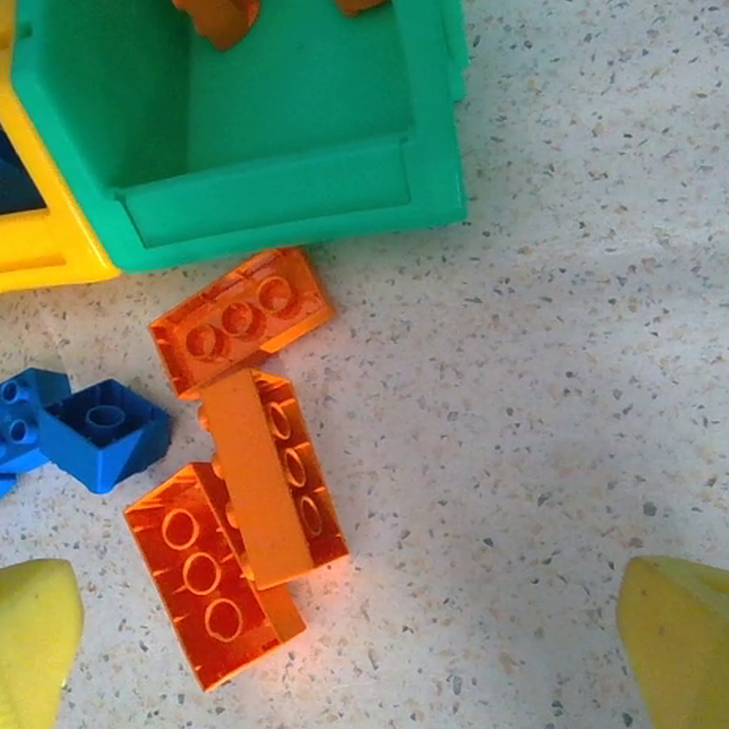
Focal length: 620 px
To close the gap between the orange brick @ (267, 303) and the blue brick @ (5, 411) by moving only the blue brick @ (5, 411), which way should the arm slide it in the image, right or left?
right
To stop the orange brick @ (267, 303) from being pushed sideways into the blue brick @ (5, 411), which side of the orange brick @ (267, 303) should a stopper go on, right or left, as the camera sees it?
left
